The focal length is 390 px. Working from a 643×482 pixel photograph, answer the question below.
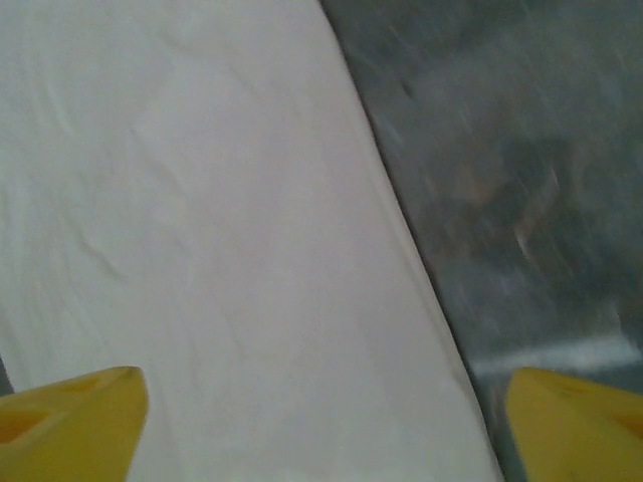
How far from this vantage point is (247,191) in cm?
25.1

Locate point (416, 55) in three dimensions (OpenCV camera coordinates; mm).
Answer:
(45, -89, 191)

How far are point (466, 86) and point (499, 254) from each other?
0.081 meters

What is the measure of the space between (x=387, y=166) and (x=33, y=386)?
1.512 feet

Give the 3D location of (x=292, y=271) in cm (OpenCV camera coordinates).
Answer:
(-2.0, 2.1, 24.5)

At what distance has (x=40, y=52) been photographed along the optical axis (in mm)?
325

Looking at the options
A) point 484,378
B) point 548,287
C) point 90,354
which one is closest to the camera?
point 548,287

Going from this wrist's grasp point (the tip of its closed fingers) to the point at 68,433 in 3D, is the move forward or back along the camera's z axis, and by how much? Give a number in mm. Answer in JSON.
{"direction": "back", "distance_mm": 26}

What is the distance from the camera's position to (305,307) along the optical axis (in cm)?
24.5

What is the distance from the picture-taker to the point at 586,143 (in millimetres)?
166

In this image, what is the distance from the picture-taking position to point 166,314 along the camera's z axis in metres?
0.307

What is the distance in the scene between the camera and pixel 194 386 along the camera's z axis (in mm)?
306

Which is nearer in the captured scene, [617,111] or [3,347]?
[617,111]

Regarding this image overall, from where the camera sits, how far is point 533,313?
0.612 feet

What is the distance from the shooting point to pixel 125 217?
31.0 cm

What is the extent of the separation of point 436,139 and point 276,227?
10.8cm

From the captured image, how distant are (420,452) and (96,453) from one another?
19.8 centimetres

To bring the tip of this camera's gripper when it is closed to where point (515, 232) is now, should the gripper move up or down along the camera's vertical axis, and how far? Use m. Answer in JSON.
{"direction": "up", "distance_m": 0.038}

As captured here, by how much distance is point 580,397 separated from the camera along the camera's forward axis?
74 millimetres

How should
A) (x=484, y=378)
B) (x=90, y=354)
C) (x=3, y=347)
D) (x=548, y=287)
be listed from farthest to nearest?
(x=3, y=347) → (x=90, y=354) → (x=484, y=378) → (x=548, y=287)

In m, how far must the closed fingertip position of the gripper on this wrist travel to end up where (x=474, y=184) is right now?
0.134

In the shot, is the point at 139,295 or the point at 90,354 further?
the point at 90,354

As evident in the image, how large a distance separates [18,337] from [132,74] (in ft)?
1.095

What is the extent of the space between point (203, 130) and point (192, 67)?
41 millimetres

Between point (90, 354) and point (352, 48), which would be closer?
point (352, 48)

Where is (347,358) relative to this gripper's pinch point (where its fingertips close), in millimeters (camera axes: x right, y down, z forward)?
(13, 38, 144)

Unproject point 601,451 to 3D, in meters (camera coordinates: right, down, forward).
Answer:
(0.045, 0.035, 0.064)
